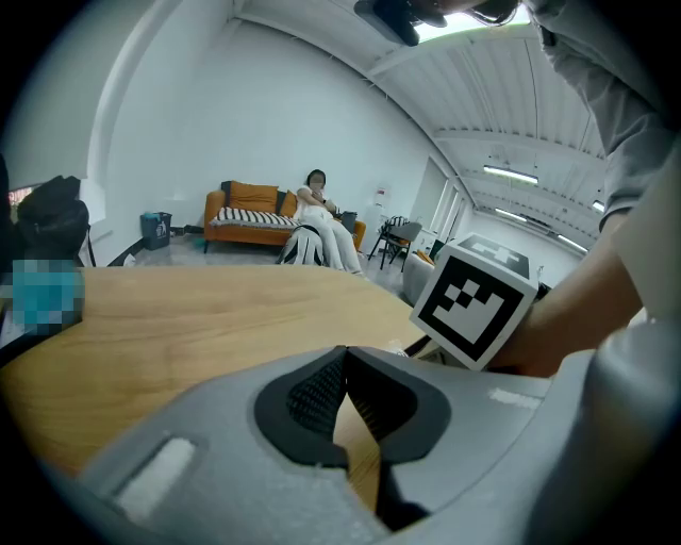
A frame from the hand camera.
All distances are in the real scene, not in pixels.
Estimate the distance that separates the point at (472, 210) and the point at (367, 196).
The direct distance between the point at (472, 210) and the point at (367, 196) works out to 5.27 meters.
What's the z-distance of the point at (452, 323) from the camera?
The distance between the lens and the point at (452, 323) is 0.09 meters.
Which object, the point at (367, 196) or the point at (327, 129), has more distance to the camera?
In terms of distance to the camera, between the point at (367, 196) and the point at (327, 129) the larger belongs to the point at (367, 196).
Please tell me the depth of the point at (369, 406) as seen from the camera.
The point at (369, 406) appears at a camera distance of 0.07 meters.
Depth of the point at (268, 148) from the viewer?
From where the picture was taken, the point at (268, 148) is about 1.53 meters away.
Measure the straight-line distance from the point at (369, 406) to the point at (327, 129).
In the real scene, the point at (369, 406) and the point at (327, 129) are separated by 2.58 meters, point to point.
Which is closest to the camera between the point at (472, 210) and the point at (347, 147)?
Between the point at (472, 210) and the point at (347, 147), the one more in the foreground is the point at (347, 147).
